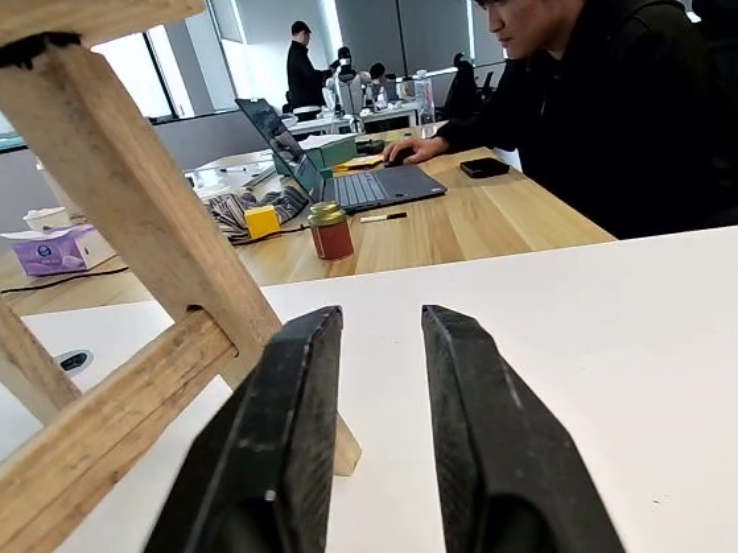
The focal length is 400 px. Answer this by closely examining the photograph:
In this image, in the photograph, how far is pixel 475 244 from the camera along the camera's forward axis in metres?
0.528

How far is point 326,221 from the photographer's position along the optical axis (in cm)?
54.8

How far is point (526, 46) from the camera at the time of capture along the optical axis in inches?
32.40

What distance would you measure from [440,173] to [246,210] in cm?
46.2

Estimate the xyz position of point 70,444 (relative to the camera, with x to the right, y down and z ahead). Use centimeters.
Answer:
(-7.5, 4.2, 9.9)

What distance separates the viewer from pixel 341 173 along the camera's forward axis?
3.884ft

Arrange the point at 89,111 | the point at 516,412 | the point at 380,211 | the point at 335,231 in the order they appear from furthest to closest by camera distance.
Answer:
the point at 380,211
the point at 335,231
the point at 89,111
the point at 516,412

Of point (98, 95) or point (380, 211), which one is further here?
point (380, 211)

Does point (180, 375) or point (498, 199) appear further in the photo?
point (498, 199)

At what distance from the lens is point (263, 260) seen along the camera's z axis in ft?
2.003

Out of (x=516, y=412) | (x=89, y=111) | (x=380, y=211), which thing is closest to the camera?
(x=516, y=412)

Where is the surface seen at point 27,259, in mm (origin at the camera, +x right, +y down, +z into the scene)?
(-589, -28, 706)

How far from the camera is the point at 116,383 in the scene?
11.3 centimetres

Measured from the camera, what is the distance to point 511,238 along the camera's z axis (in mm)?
532

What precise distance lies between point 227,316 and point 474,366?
9.3 centimetres

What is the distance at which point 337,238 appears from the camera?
0.558 metres

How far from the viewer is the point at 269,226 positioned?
721 mm

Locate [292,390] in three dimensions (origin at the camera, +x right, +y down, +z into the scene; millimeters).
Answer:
(-12, 18, 64)

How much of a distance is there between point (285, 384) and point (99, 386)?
7.8cm

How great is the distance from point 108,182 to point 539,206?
642mm

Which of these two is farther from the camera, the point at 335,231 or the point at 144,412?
the point at 335,231

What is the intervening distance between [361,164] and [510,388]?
1.244 metres

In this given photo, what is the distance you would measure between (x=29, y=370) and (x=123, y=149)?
16.4 centimetres
